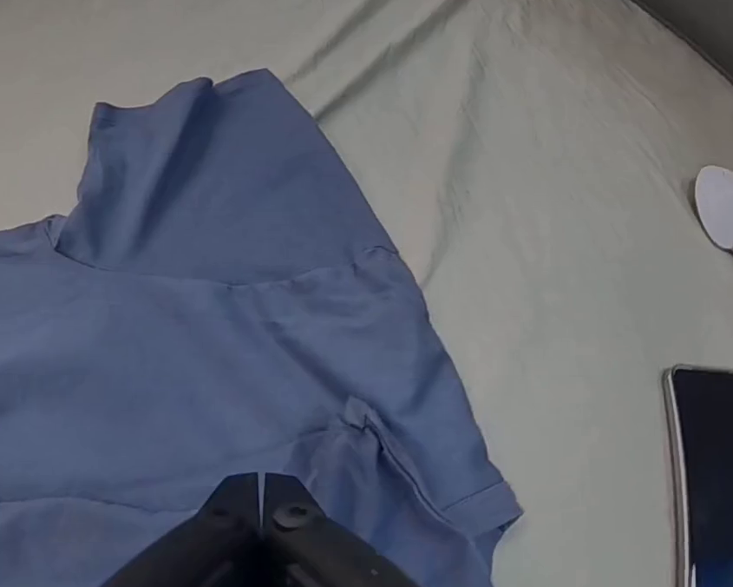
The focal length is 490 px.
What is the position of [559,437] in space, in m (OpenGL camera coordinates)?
(0.104, -0.076, -0.247)

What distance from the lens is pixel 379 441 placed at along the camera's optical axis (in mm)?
224

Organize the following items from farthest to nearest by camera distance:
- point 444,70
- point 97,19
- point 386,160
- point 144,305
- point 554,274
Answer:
point 97,19
point 444,70
point 386,160
point 554,274
point 144,305

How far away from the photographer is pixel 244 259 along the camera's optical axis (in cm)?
27.9

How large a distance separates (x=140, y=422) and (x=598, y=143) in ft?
1.314

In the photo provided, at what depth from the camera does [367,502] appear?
0.211 metres

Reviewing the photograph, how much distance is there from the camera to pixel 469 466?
227 millimetres

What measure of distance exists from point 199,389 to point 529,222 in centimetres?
23.8

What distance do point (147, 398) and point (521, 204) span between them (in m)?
0.271

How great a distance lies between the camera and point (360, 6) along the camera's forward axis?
49.4cm

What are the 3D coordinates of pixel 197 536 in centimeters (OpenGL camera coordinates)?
(-2.8, -4.4, -7.8)

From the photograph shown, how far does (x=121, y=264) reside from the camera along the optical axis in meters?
0.266

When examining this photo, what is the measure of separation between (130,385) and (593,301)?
0.275 m

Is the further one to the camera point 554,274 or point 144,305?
point 554,274

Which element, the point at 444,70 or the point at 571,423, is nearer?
the point at 571,423

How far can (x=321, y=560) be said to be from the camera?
0.074m

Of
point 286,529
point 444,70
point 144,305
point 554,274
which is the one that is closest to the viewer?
point 286,529

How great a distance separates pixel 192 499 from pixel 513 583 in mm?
155

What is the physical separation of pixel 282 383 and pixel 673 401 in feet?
0.745

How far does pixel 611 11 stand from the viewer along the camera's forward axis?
571mm

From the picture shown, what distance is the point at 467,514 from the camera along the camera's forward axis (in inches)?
8.40

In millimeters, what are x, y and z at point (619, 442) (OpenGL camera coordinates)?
(142, -82, -247)

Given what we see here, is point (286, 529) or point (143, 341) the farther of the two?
point (143, 341)
